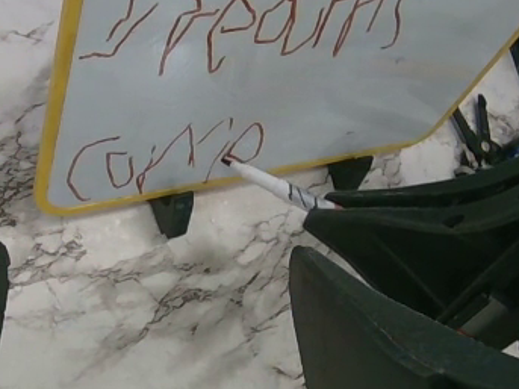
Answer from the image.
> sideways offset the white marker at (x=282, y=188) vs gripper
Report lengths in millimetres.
65 mm to the right
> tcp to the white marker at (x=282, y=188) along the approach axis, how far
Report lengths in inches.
4.8 in
